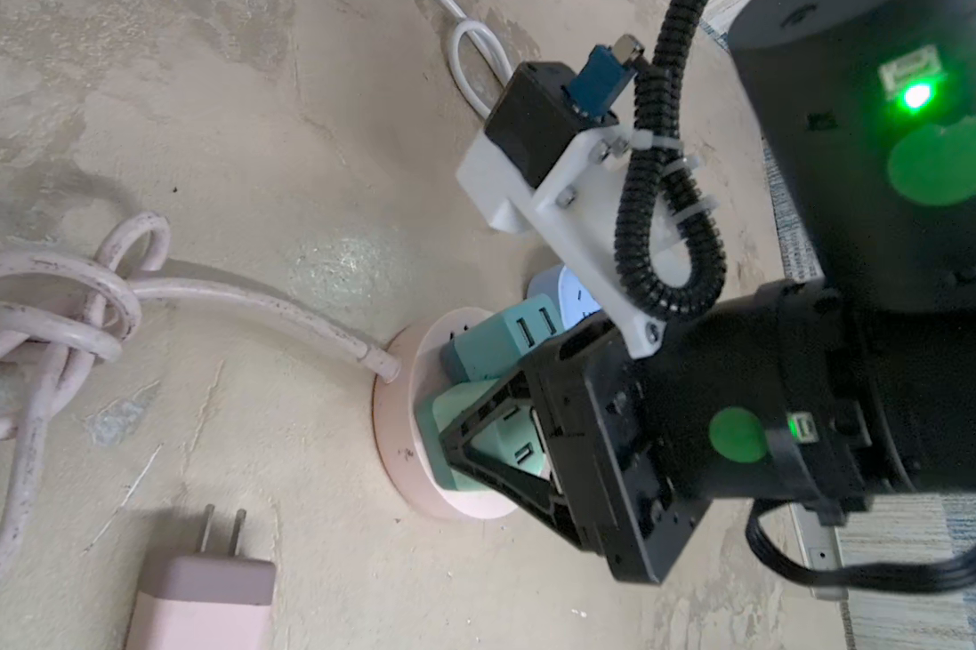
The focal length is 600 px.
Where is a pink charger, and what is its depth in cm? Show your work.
Pixel: (203, 601)
Opposite edges: (136, 599), (268, 628)
Apparent size = sqrt((268 - 136)^2 + (628 - 599)^2) = 135 px
Physical size: about 4.5 cm
Distance from the camera = focal length * physical size / apparent size = 600 * 4.5 / 135 = 20.0 cm
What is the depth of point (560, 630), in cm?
35.2
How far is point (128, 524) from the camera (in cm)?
21.5
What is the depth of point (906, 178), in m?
0.105
